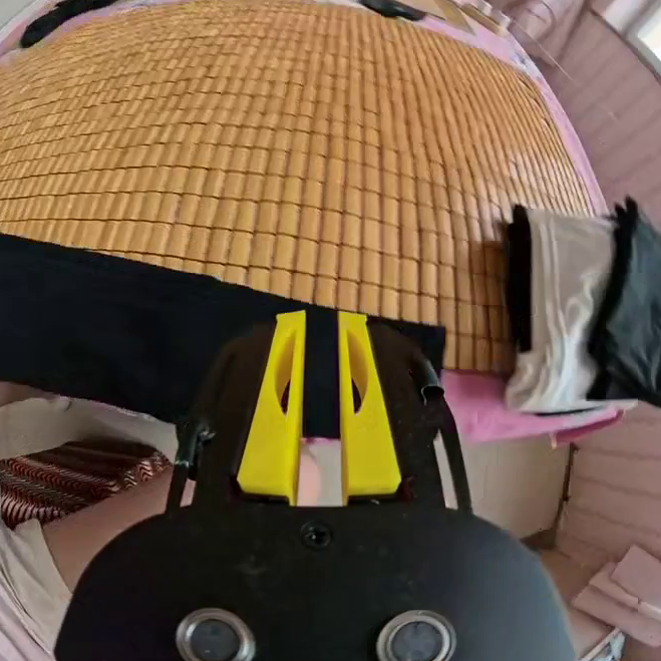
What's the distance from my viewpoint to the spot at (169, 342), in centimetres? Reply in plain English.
The depth of the spot at (169, 342) is 26.3 centimetres.
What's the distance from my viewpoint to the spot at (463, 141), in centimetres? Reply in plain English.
The depth of the spot at (463, 141) is 37.6 centimetres.
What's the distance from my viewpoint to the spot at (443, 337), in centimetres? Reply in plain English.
The depth of the spot at (443, 337) is 31.6 centimetres.
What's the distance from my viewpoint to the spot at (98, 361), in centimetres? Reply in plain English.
The depth of the spot at (98, 361) is 24.5 centimetres.
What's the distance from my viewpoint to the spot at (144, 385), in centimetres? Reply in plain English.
The depth of the spot at (144, 385) is 25.5 centimetres.
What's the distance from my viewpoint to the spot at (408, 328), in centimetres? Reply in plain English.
The depth of the spot at (408, 328) is 31.1 centimetres.
